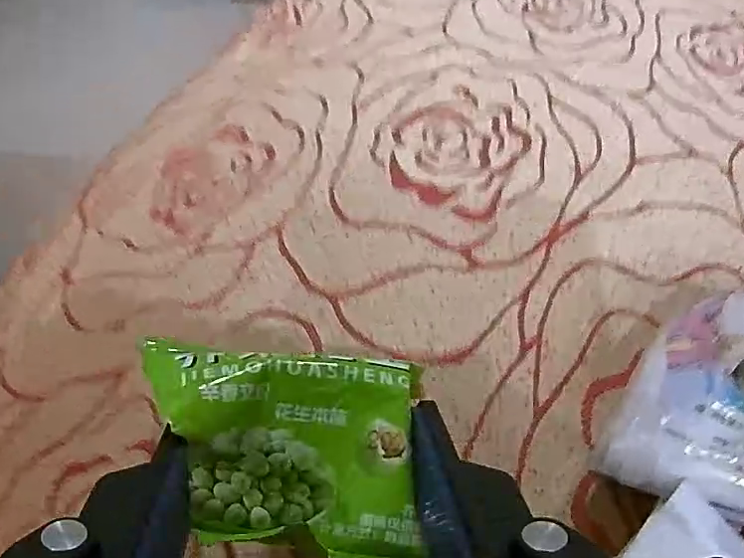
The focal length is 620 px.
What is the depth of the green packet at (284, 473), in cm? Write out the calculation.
Real size ≈ 3.5 cm
Opposite edges: (279, 537), (296, 357)
Size in pixels = sqrt((296 - 279)^2 + (537 - 357)^2) = 181 px
Depth = focal length * real size / size in pixels = 620 * 3.5 / 181 = 12.0 cm
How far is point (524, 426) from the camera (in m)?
0.147
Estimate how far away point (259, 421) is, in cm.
11.1
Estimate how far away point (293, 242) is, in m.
0.209
